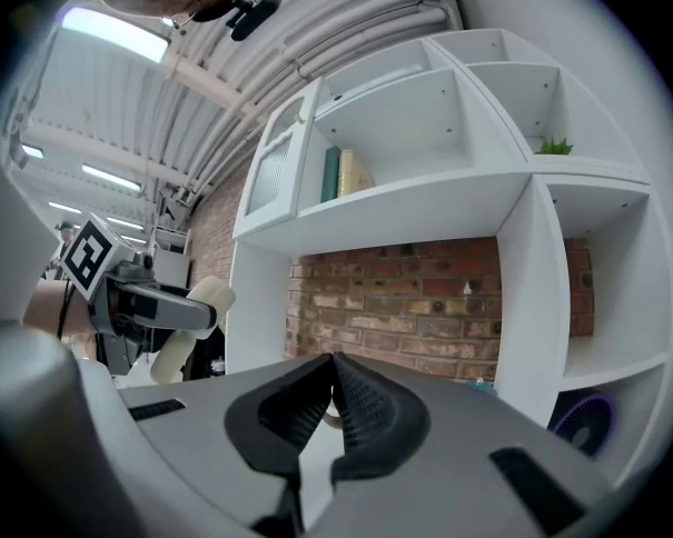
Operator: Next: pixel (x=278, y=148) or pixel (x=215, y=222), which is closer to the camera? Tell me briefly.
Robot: Should be pixel (x=278, y=148).
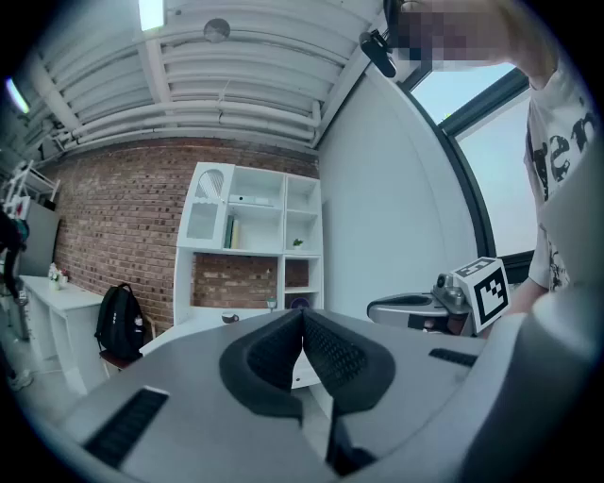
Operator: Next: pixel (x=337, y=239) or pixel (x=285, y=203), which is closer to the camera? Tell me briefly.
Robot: Should be pixel (x=285, y=203).
